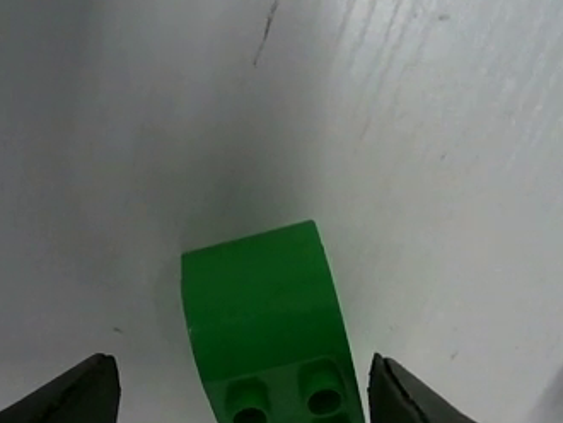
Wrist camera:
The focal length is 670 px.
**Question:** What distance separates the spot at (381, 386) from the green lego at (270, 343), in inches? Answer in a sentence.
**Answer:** Taking depth into account, the spot at (381, 386) and the green lego at (270, 343) are 1 in apart.

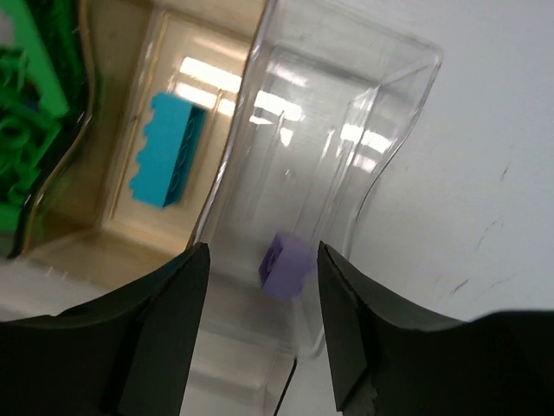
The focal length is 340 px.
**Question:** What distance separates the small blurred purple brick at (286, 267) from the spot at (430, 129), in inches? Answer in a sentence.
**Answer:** Taking depth into account, the small blurred purple brick at (286, 267) and the spot at (430, 129) are 5 in apart.

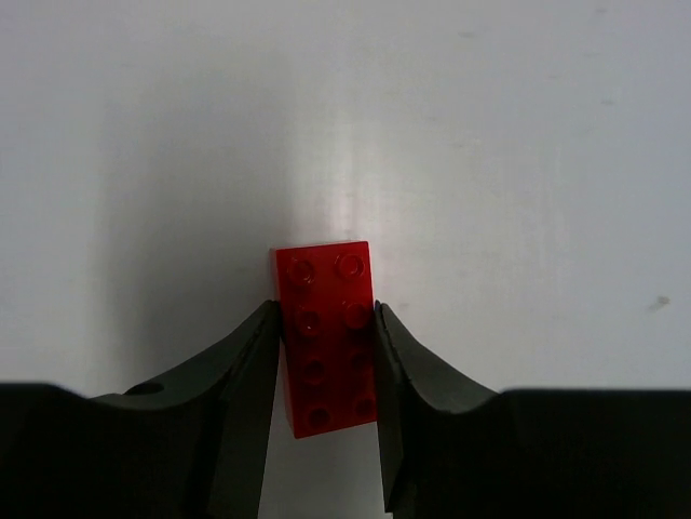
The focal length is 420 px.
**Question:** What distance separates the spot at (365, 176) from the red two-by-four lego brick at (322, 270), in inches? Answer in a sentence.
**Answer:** Taking depth into account, the spot at (365, 176) and the red two-by-four lego brick at (322, 270) are 2 in apart.

